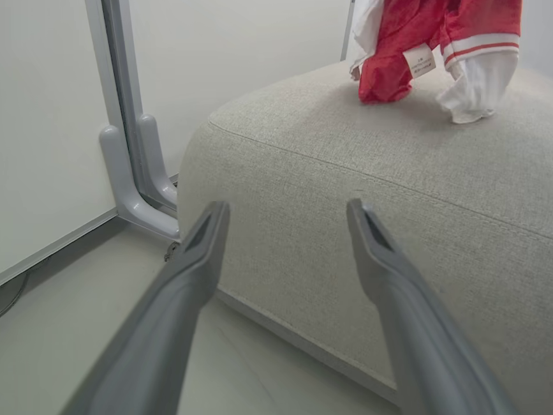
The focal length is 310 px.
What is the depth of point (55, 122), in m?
0.46
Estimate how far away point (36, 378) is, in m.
0.41
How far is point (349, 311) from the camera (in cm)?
31.7
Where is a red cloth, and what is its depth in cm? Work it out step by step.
Position in the image: (451, 9)
Edge pixels: (378, 34), (519, 34)
Apparent size = 519 - 378 = 141 px
Physical size ≈ 12.8 cm
Depth = focal length * physical size / apparent size = 310 * 12.8 / 141 = 28.1 cm
